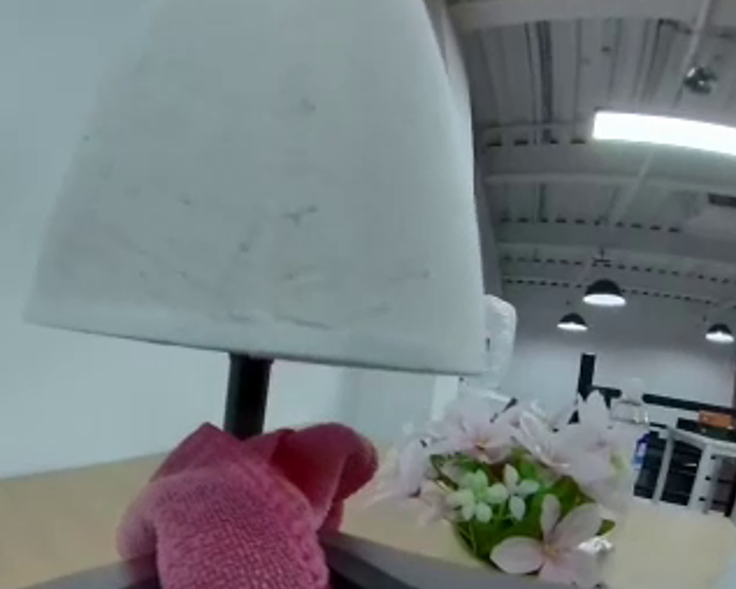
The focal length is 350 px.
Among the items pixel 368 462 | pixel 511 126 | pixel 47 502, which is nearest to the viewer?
pixel 368 462

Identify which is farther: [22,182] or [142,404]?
[142,404]

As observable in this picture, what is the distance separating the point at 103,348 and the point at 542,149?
402.1cm

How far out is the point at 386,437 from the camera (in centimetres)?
116.5

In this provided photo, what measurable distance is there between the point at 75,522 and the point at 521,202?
520.1 centimetres

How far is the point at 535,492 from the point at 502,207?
202.48 inches

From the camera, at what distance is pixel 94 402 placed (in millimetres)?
361

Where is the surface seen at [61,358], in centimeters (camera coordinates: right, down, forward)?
(-38.2, 6.8, 32.4)

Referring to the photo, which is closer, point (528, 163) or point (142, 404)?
point (142, 404)

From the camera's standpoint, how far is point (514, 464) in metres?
0.21

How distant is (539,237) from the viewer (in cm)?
510.9

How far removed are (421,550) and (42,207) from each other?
62.6 centimetres

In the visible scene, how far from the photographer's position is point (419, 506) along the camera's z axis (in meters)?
0.23

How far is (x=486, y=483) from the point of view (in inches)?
7.95

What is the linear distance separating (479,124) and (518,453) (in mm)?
3652

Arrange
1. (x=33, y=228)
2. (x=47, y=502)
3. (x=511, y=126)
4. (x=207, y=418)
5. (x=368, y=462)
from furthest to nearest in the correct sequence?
(x=511, y=126)
(x=207, y=418)
(x=33, y=228)
(x=47, y=502)
(x=368, y=462)

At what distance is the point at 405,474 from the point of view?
0.24m

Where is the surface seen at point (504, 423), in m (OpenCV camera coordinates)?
(0.098, 0.084, 0.237)

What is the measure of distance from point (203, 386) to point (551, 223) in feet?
17.90

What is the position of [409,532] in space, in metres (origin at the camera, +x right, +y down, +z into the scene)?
(0.070, 0.289, 0.388)

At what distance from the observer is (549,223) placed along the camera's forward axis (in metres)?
5.07

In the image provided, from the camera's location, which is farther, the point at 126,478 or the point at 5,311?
the point at 126,478

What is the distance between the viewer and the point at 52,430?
297 mm
